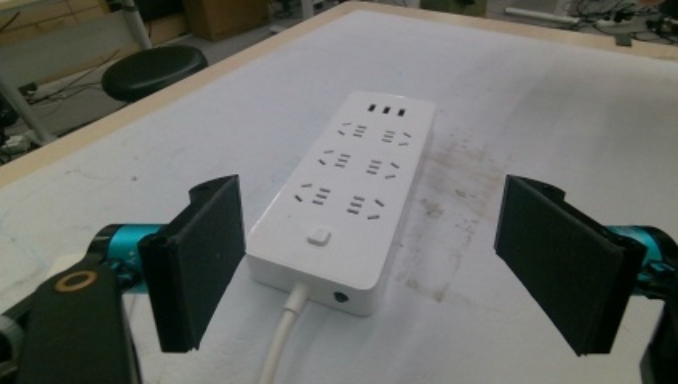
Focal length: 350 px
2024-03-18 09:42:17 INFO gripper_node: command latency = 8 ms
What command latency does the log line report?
The log line reports a command latency of 8 ms.
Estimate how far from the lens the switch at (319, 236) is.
Approximately 21.1 cm.
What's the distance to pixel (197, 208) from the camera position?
Approximately 8.1 cm.
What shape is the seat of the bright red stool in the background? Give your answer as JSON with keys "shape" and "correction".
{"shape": "round", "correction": "the stool's seat is black, not bright red"}
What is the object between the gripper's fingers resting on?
It is resting on a large table with a white top.
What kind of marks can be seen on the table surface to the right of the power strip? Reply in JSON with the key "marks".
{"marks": "brownish smudges or stains"}
